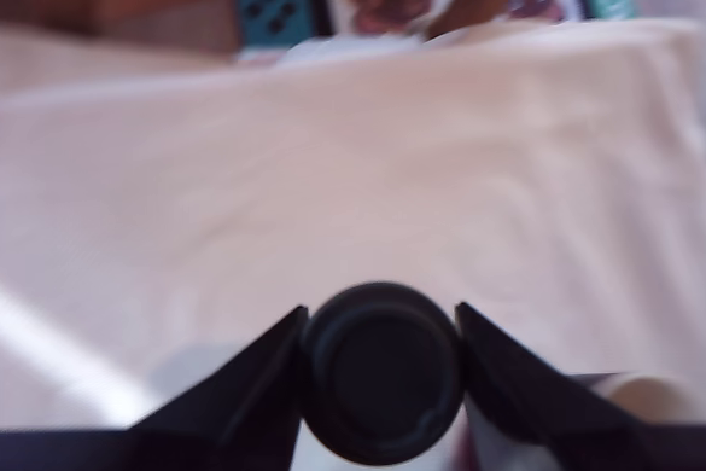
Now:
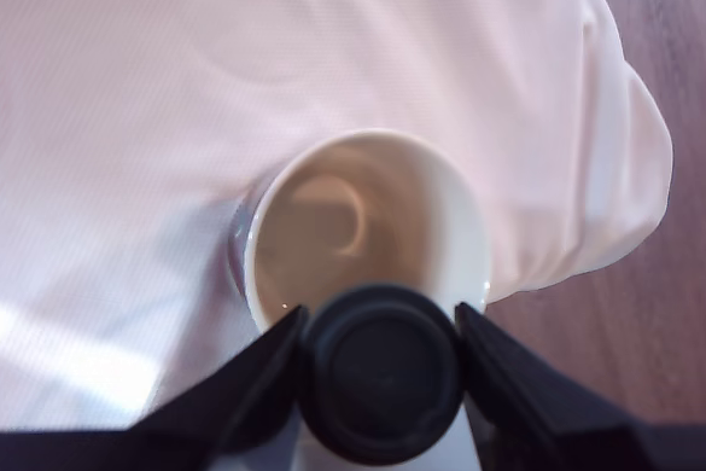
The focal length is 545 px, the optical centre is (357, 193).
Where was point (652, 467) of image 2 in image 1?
on the gripper
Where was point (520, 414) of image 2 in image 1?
on the gripper
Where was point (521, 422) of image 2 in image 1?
on the gripper
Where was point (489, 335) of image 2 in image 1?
on the gripper
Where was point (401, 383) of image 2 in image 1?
moved
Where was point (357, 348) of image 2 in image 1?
moved
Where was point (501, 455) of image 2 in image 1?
on the gripper
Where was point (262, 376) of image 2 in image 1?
on the gripper
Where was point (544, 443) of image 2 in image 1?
on the gripper
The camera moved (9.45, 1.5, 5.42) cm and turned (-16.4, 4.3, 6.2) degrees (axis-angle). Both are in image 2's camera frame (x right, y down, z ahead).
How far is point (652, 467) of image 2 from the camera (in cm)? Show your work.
Same point in image 1: it moves with the camera, so can't triangulate
Depth ≈ 5.3 cm
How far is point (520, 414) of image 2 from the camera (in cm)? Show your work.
Same point in image 1: it moves with the camera, so can't triangulate
Depth ≈ 8.7 cm
